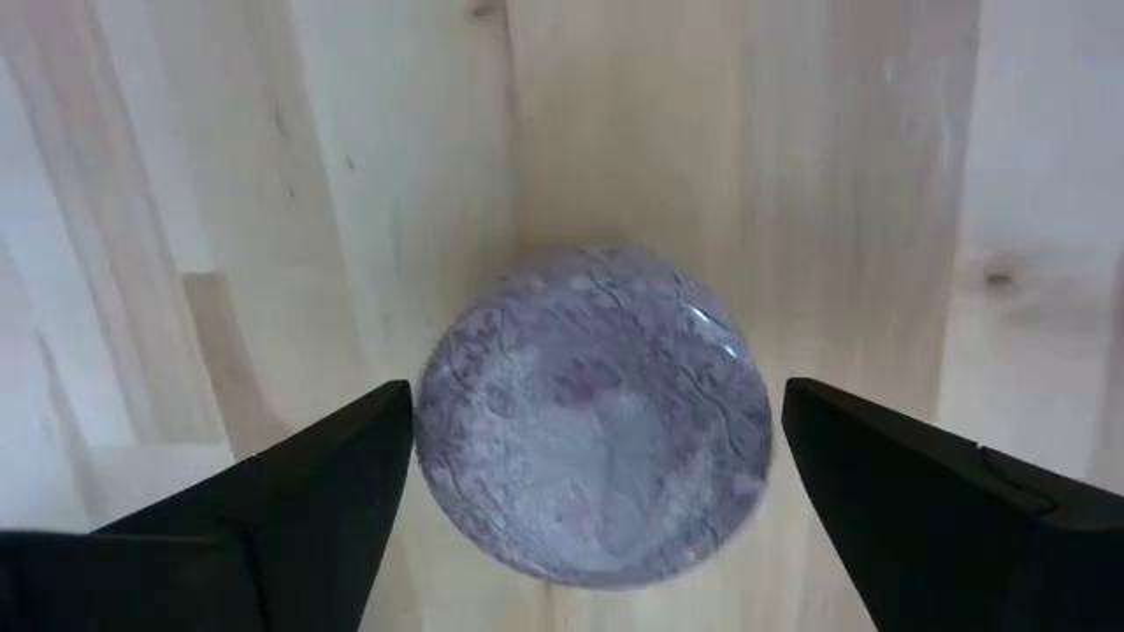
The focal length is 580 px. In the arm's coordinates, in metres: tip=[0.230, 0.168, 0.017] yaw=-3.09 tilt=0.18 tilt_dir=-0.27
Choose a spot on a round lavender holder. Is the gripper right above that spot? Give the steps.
Round lavender holder: pixel (598, 427)
Where the gripper would land: (616, 413)
Gap right in the image ≈ -0.002 m
Gap up in the image ≈ 0.004 m
Image right, in the arm's axes = (cos(yaw), sin(yaw)) = (cos(-3.09), sin(-3.09)) = (-0.999, -0.052)
Image up, in the arm's axes = (-sin(yaw), cos(yaw)) = (0.052, -0.999)
Move = gap right × image right + gap up × image up = -0.002 × (-0.999, -0.052) + 0.004 × (0.052, -0.999) = (0.002, -0.004) m
Goal = tip + move = (0.230, 0.168) + (0.002, -0.004) = (0.232, 0.164) m
Length of the move = √(0.002² + (-0.004)²) = 0.004 m
Lined up (within 0.02 m)? 0.004 < 0.02, so yes
